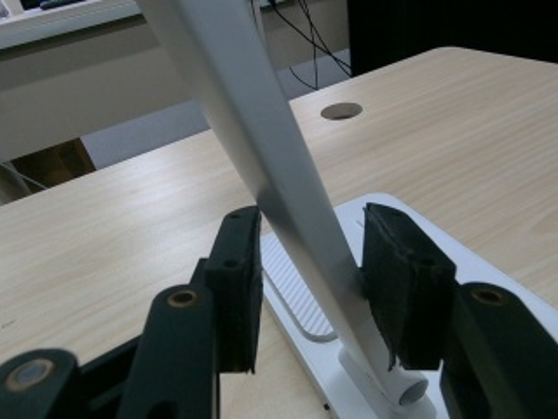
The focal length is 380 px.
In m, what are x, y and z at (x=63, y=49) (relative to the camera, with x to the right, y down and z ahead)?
(-0.747, -0.555, 1.311)

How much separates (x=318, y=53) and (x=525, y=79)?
1.393 m

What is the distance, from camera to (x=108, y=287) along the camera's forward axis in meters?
0.279

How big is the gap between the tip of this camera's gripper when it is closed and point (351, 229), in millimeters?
152

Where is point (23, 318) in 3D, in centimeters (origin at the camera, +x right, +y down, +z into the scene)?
(-18.2, 7.8, 26.9)

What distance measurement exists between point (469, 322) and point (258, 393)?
0.517 feet

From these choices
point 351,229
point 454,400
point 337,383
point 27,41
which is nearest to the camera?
point 454,400

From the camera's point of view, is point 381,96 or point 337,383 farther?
point 381,96

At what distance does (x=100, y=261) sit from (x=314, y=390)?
0.206 metres

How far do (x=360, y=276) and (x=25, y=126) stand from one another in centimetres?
163.3

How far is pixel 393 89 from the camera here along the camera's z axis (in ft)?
1.568

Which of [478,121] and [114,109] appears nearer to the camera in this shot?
[478,121]

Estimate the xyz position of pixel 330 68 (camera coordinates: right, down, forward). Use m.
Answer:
(0.250, -0.679, 1.827)

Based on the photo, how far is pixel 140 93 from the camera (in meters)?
1.483

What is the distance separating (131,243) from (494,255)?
27.2cm

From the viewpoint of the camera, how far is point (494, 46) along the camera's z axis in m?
1.192

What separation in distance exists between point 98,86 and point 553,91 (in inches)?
56.73

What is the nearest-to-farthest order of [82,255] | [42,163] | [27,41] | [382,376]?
[382,376] < [82,255] < [27,41] < [42,163]

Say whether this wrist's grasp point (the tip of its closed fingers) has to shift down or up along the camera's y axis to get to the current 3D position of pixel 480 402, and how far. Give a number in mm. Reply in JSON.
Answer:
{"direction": "down", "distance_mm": 26}

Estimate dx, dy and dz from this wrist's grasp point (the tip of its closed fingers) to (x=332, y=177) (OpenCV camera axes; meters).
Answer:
(0.038, -0.037, 0.230)

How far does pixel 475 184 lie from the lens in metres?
0.299

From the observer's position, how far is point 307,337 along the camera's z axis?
19.5 centimetres

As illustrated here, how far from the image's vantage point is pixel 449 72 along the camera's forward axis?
49.3 centimetres

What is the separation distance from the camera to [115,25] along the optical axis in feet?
4.382

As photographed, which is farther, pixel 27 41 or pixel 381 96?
pixel 27 41

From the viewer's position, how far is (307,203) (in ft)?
0.262

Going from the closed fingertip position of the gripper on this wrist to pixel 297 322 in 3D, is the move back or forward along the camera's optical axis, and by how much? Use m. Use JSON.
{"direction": "forward", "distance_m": 0.088}
